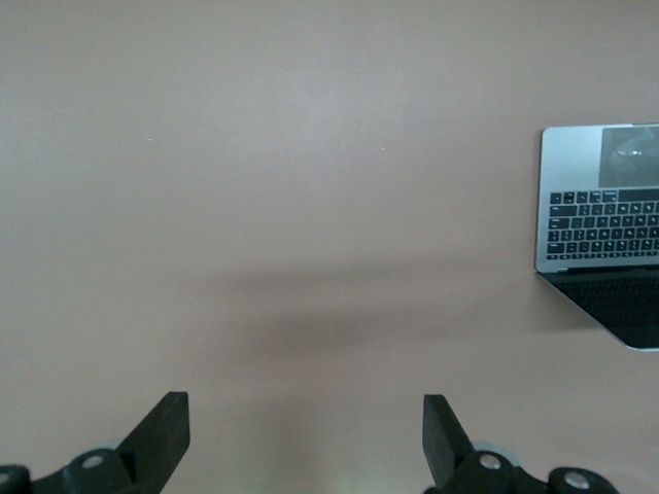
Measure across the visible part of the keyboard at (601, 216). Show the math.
True span ≈ 10.0 cm
Opposite edges: (601, 191), (603, 257)
Span in pixels = √((603 - 601)² + (257 - 191)²) = 66 px
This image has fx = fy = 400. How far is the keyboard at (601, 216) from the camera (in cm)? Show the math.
Distance from the camera = focal length × true span / span in pixels = 400 × 10.0 / 66 = 60.6 cm
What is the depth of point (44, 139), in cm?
55.8
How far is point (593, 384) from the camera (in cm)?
63.6
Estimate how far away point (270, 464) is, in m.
0.656
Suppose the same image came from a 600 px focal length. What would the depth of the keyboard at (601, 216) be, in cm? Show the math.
Distance from the camera = focal length × true span / span in pixels = 600 × 10.0 / 66 = 90.9 cm
